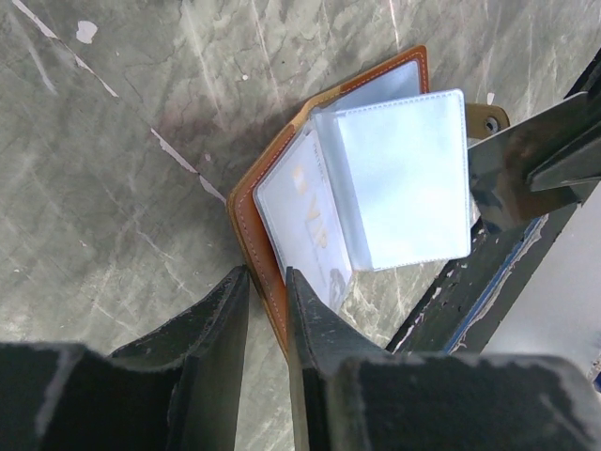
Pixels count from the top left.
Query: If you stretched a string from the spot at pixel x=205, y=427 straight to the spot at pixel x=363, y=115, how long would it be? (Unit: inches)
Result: 5.9
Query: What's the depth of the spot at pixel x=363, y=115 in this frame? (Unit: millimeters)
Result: 184
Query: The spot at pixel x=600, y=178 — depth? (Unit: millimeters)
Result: 195
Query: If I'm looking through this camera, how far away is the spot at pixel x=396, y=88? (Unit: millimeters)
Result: 207
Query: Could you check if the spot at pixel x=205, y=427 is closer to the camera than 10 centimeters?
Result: yes
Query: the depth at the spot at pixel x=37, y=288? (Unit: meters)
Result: 0.143
